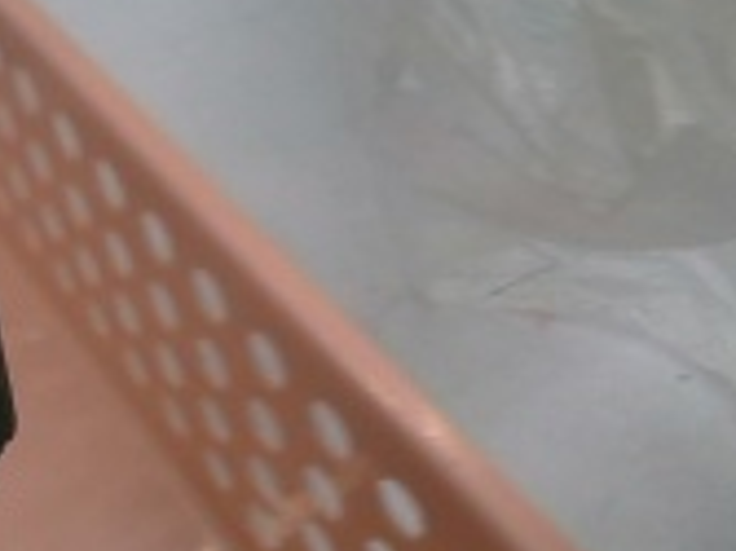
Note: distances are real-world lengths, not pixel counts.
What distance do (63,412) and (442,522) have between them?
120mm

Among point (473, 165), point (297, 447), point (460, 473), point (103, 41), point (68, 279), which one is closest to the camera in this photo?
point (460, 473)

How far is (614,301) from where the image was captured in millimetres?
240

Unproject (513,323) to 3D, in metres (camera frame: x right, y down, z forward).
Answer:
(0.036, 0.012, 0.234)

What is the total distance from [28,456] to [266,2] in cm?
17.9

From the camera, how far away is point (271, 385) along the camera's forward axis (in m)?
0.141

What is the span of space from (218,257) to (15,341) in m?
0.104

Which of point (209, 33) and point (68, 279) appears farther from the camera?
point (209, 33)

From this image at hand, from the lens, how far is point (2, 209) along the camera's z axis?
0.230 metres

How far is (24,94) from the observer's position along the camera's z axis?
0.179 m

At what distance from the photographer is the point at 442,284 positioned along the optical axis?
0.242 metres

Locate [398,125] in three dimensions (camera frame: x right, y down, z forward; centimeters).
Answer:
(1.0, -4.4, 28.1)

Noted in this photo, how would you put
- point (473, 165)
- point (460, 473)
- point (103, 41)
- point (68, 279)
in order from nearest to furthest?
point (460, 473), point (68, 279), point (473, 165), point (103, 41)

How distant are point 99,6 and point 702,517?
23.9 cm

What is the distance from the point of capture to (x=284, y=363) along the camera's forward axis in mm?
134

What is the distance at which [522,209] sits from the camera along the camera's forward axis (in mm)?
260

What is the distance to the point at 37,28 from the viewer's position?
0.543ft

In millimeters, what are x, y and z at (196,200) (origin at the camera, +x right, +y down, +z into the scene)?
(-24, -11, 140)

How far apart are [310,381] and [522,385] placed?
0.103 metres

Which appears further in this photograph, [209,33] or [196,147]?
[209,33]

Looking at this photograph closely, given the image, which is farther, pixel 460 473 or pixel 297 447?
pixel 297 447

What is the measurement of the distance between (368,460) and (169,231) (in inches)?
1.92

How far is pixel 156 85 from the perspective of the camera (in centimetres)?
29.0
